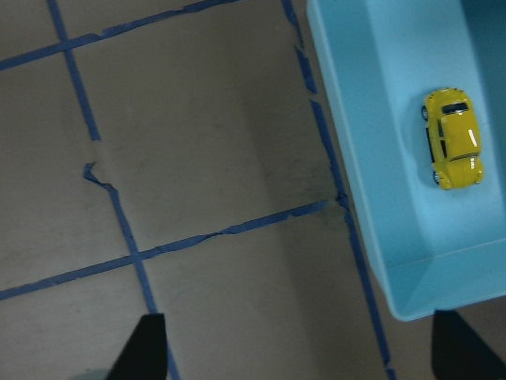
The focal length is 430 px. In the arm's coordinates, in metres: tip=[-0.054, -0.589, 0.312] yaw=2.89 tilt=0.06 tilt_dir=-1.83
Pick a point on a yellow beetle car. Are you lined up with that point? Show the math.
Yellow beetle car: pixel (447, 111)
Going straight down, the gripper lands at: (276, 206)
Gap right in the image ~ 0.171 m
Gap up in the image ~ 0.099 m
Image right, in the arm's axes = (cos(yaw), sin(yaw)) = (cos(2.89), sin(2.89)) = (-0.969, 0.249)
Image up, in the arm's axes = (-sin(yaw), cos(yaw)) = (-0.249, -0.969)
Move = gap right * image right + gap up * image up = 0.171 * (-0.969, 0.249) + 0.099 * (-0.249, -0.969) = (-0.190, -0.053) m
New position = tip + move = (-0.054, -0.589) + (-0.190, -0.053) = (-0.244, -0.642) m
Distance to move = sqrt((-0.190)**2 + (-0.053)**2) = 0.197 m
Lined up (within 0.02 m)? 0.197 >= 0.02, so no
